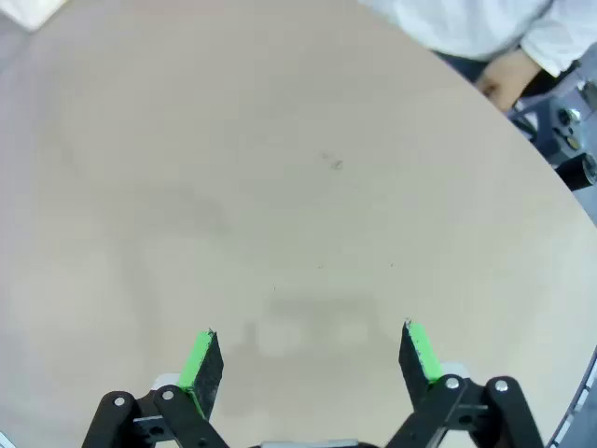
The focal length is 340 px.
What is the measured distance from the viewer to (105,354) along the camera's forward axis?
235 millimetres

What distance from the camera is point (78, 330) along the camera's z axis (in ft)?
0.767

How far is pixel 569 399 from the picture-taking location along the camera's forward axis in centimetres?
29.2

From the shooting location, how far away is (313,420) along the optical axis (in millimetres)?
251

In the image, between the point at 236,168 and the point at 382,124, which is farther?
the point at 382,124

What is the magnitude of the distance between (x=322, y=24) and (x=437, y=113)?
0.499ft

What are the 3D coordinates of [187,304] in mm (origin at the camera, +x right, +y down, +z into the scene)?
(-86, 57, 252)

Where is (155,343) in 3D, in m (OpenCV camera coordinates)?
(-0.113, 0.089, 0.243)

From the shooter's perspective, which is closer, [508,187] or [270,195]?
[270,195]

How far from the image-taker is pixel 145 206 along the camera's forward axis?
0.849ft

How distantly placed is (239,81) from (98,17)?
0.640ft

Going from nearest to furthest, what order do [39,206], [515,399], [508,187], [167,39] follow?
[515,399] < [39,206] < [167,39] < [508,187]

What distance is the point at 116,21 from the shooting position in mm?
279

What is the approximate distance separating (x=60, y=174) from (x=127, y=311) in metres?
0.138

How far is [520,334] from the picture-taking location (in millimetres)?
291

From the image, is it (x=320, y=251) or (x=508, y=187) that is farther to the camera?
(x=508, y=187)

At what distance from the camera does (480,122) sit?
0.326 m

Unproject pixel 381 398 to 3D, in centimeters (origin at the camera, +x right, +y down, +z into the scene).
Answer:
(7.1, 14.3, 26.2)

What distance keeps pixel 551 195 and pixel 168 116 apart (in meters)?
0.425

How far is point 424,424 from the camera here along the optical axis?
79 mm

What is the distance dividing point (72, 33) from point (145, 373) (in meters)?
0.356

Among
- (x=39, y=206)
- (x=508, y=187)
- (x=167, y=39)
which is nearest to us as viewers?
(x=39, y=206)

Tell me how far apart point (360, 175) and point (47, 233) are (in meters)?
0.282
